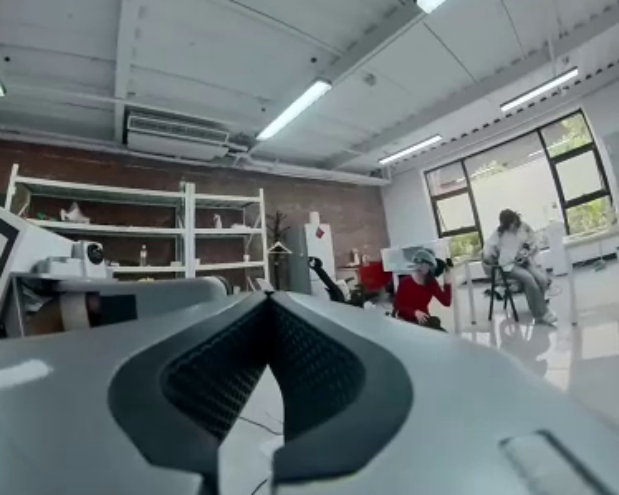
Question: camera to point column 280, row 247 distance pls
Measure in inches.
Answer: 148.1 in

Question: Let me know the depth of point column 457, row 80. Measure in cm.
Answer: 253.5 cm

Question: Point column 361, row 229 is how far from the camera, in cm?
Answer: 571.8 cm

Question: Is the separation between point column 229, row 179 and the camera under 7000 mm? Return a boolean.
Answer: true

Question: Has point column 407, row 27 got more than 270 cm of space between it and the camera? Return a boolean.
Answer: false

